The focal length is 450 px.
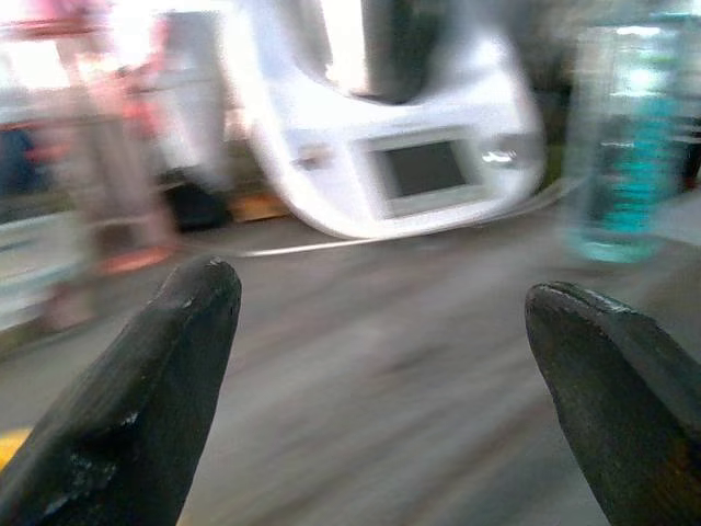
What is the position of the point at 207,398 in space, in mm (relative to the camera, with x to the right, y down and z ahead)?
(-27, 25, 82)

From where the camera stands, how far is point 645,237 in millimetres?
349

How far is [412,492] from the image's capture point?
0.195 metres

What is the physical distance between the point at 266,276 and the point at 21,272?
17.4 cm

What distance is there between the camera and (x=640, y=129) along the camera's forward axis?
31.5cm

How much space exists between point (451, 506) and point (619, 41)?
0.315m

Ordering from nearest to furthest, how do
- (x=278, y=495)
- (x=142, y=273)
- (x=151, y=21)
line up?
(x=278, y=495) < (x=142, y=273) < (x=151, y=21)

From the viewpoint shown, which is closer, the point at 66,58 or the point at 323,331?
the point at 323,331

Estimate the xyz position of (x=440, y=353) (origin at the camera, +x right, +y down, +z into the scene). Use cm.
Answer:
(5.3, 5.7, 27.9)

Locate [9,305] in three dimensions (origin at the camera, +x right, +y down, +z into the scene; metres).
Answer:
(-0.223, 0.027, 0.285)

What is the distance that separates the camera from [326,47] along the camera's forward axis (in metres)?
0.445

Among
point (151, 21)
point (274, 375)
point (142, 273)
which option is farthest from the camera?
point (151, 21)

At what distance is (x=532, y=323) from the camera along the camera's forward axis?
10.0 cm

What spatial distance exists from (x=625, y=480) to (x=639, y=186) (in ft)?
1.061

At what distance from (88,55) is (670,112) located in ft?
1.470

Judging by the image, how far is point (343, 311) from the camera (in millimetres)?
331

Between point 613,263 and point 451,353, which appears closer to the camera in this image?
point 451,353

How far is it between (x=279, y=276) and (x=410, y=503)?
234 millimetres

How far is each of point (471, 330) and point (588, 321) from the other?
0.733ft

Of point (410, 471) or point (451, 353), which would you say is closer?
point (410, 471)

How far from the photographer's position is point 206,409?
0.083 meters

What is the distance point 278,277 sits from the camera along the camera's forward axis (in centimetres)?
38.6

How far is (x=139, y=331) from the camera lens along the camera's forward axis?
69 millimetres
